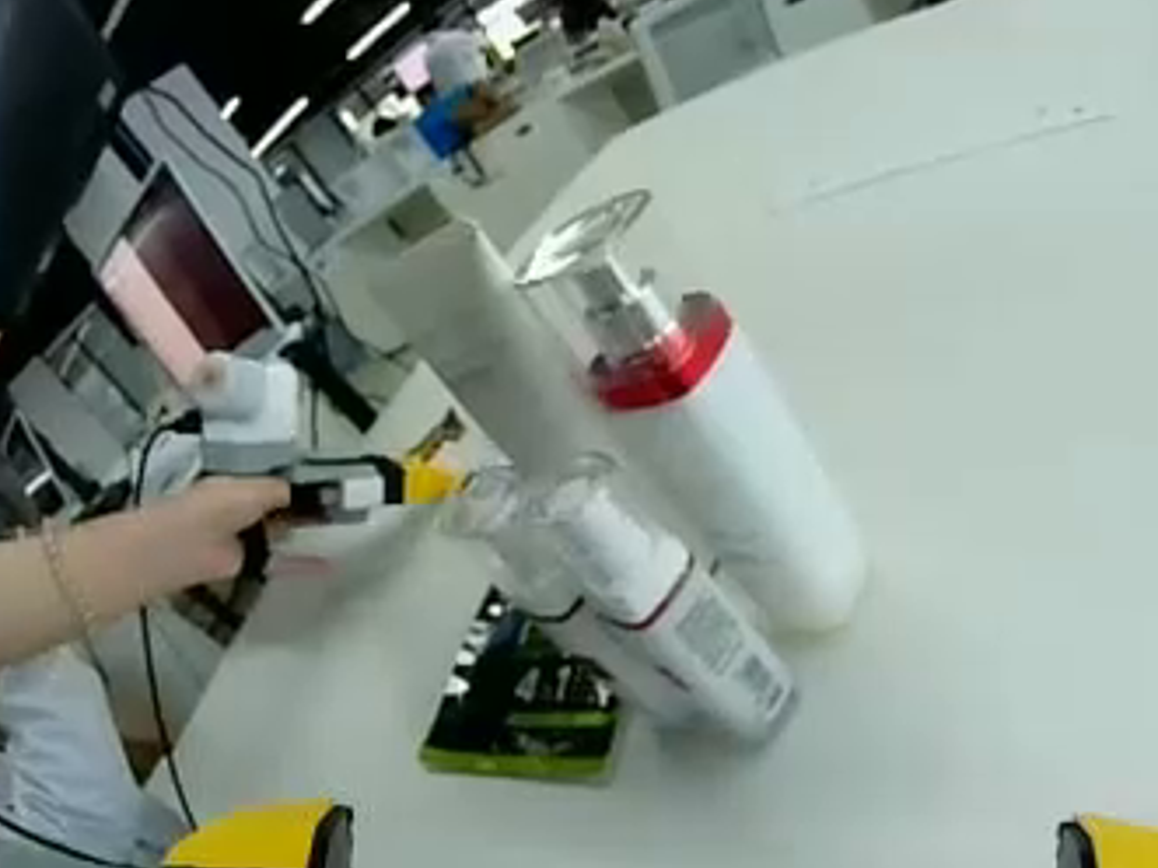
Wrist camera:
Query: Any idea how wide the smaller white bottle @ <652, 596> is? In mm, please. Number only.
Result: 31
